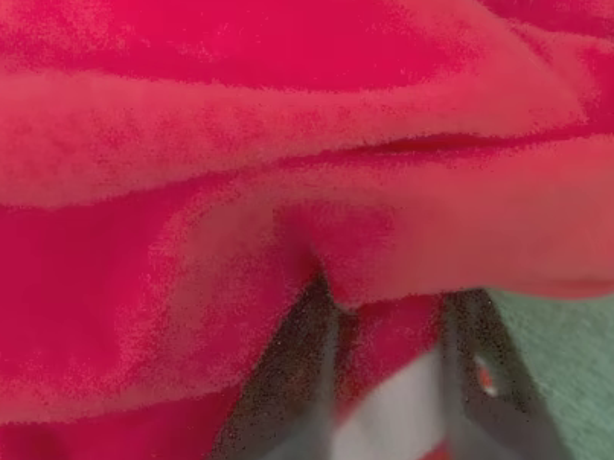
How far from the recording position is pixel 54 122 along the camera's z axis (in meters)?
0.092

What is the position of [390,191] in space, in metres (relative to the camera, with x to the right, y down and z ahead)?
(0.010, -0.005, 0.092)

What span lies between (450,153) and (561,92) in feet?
0.057

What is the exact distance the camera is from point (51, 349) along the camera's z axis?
101mm

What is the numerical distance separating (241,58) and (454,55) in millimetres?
28

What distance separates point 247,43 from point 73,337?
44 mm

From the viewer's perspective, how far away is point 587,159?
0.089 m

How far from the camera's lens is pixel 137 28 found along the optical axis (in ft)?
0.335

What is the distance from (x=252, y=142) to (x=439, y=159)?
0.023 m

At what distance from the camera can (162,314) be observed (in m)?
0.099

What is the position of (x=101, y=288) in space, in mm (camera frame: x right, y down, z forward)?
(-26, 7, 101)

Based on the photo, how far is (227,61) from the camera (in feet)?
0.325

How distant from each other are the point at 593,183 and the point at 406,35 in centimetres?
2.9

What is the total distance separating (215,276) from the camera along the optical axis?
100 mm

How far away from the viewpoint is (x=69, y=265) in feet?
0.332

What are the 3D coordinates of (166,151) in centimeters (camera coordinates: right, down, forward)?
(-1.7, -0.9, 9.1)

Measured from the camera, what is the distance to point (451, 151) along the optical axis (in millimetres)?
93
